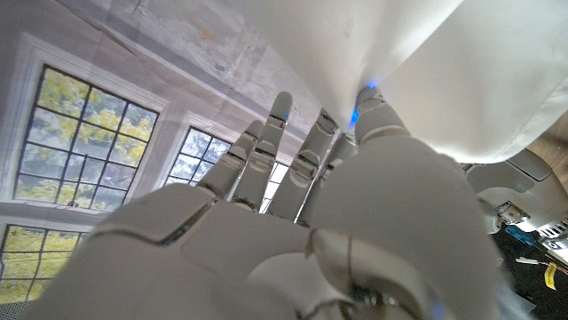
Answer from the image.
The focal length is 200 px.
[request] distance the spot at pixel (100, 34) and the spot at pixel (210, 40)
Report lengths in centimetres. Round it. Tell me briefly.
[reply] My estimate is 18 centimetres.
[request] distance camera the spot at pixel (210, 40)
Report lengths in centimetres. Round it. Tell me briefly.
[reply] About 42 centimetres from the camera.
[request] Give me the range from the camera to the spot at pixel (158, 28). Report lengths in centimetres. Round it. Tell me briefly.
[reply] Roughly 37 centimetres.
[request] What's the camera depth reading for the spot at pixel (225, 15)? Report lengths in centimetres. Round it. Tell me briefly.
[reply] About 41 centimetres.
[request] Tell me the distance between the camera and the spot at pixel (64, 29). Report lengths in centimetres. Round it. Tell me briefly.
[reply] 31 centimetres or so.
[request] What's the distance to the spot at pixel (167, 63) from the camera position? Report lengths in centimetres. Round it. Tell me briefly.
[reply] Roughly 40 centimetres from the viewpoint.
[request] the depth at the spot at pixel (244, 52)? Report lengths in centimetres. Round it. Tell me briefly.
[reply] Close to 46 centimetres.
